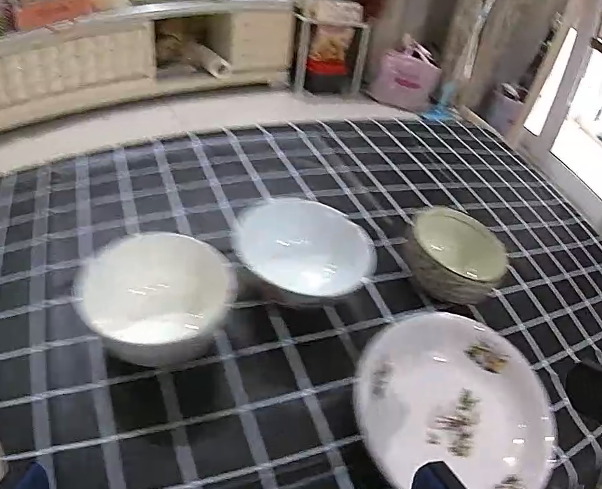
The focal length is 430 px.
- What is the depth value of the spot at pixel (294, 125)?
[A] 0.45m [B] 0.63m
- [B] 0.63m
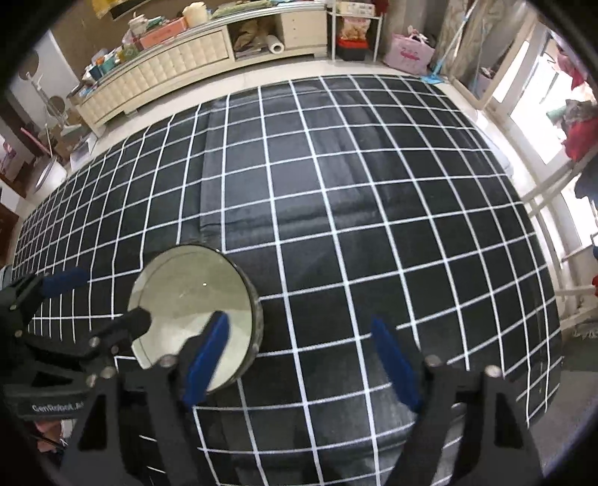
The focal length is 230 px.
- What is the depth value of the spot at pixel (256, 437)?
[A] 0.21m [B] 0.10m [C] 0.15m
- [C] 0.15m
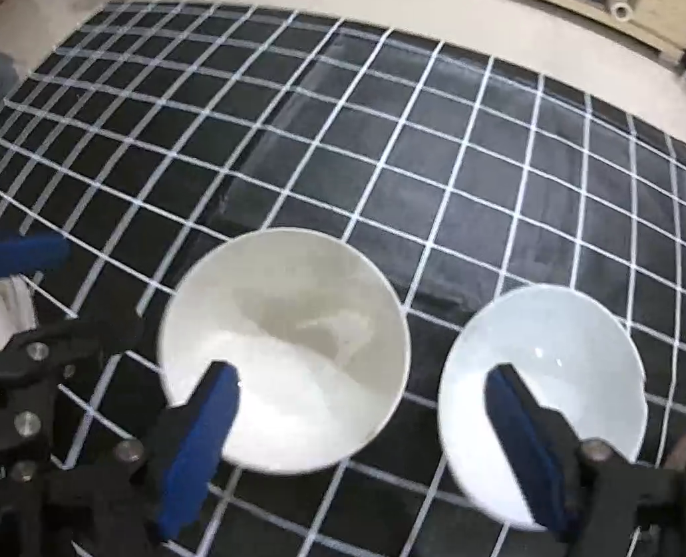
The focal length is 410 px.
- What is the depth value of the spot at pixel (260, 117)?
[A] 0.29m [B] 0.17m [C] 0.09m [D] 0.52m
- [A] 0.29m
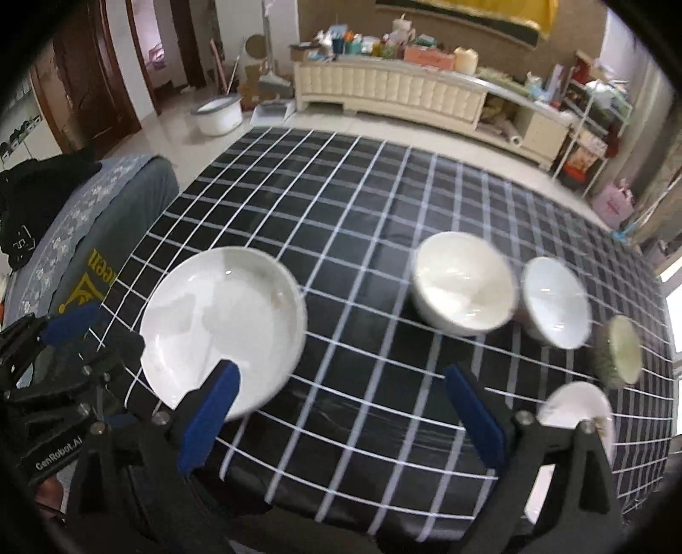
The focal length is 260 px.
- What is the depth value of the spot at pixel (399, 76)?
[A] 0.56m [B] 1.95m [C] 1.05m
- [C] 1.05m
